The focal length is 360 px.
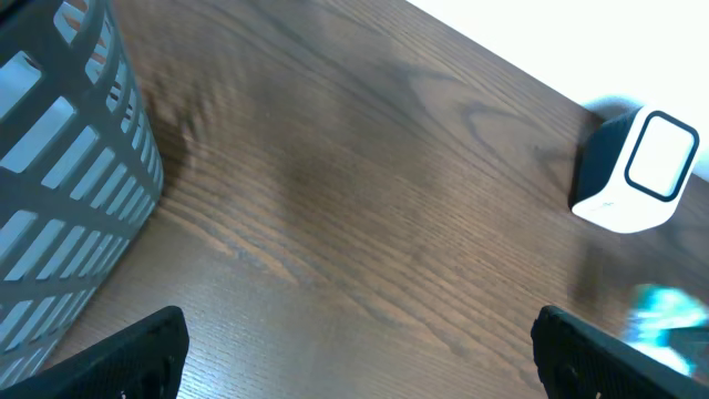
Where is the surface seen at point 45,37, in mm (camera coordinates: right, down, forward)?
(-115, -60, 132)

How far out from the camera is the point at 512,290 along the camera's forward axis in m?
0.379

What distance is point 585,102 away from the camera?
1.521 feet

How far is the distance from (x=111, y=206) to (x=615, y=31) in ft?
1.599

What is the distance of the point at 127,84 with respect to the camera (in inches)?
8.21

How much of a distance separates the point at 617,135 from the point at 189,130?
44.5 cm

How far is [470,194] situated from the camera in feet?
1.291

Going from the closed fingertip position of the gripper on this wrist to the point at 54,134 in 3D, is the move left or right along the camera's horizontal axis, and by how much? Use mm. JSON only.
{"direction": "left", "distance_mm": 136}

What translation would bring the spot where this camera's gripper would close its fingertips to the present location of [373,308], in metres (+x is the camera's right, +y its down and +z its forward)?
(0.017, 0.067, 0.242)

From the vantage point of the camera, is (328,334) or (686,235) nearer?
(328,334)

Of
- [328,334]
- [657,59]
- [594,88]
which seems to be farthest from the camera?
[594,88]

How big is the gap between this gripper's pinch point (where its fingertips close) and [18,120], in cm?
15.0

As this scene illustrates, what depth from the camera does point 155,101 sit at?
1.082 feet

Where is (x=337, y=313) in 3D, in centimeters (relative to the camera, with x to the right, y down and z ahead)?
(-1.8, 10.2, 32.8)

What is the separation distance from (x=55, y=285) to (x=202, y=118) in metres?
0.180

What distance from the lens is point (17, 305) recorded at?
191 millimetres

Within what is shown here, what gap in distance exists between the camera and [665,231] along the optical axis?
456mm

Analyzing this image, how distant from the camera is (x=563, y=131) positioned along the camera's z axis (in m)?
0.450

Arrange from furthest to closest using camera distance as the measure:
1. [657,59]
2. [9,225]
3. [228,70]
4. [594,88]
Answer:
1. [594,88]
2. [657,59]
3. [228,70]
4. [9,225]

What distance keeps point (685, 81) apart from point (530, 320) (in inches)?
12.32

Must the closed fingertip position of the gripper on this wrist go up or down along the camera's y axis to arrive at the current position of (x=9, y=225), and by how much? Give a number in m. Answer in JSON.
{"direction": "up", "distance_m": 0.023}

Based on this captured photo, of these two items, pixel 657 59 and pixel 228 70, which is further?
pixel 657 59

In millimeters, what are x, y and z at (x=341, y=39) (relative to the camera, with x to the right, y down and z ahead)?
(-17, -178, 397)

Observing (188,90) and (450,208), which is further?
(450,208)

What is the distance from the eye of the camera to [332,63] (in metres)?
0.387

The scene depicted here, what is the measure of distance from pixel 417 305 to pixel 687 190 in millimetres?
430

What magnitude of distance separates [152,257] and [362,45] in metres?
0.302
